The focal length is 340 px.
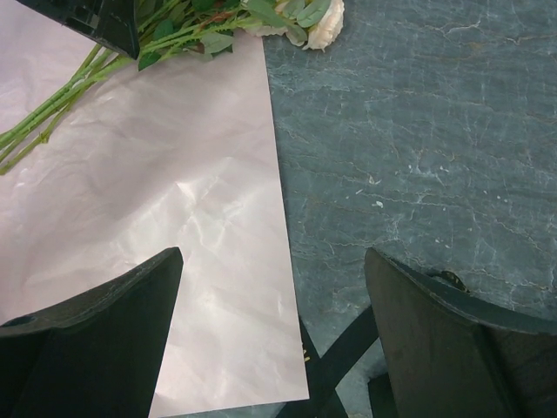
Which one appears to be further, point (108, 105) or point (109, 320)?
point (108, 105)

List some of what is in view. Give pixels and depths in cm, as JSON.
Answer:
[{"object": "pink paper", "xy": [157, 219], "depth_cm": 33.8}, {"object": "grey tabletop", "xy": [418, 157], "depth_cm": 34.5}]

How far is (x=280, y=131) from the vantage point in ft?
1.18

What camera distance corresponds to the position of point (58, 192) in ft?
1.15

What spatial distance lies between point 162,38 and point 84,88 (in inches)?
4.02

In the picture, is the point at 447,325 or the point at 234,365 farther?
the point at 234,365

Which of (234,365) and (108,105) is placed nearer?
(234,365)

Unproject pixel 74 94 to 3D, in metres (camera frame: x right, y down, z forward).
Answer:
(-0.219, -0.125, 0.364)

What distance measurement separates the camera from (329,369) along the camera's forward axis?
0.30 meters

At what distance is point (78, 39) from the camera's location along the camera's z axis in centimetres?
39.6

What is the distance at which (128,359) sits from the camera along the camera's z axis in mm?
97

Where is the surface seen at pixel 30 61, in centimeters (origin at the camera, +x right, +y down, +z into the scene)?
(-28.7, -17.3, 39.2)

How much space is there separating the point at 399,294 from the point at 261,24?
0.34 metres

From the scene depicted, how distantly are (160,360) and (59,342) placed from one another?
0.06 meters

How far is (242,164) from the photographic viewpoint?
34.7 centimetres

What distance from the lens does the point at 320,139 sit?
0.35 meters

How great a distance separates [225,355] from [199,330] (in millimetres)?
33

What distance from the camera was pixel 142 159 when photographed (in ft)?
1.17
